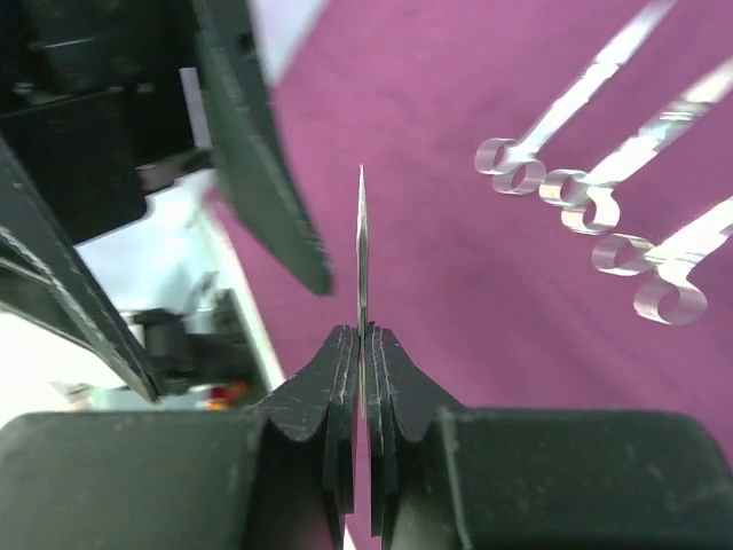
Along the viewing direction, how far away is pixel (732, 291) in cm? Just the number.
25.1

Along the viewing direction, how far away is pixel (640, 166) in cm? Just the number.
29.4

Along the viewing direction, how far away is pixel (600, 109) in cm? Just the number.
31.7

Along the viewing direction, how far away is pixel (617, 354) in cm? Just the number.
28.6

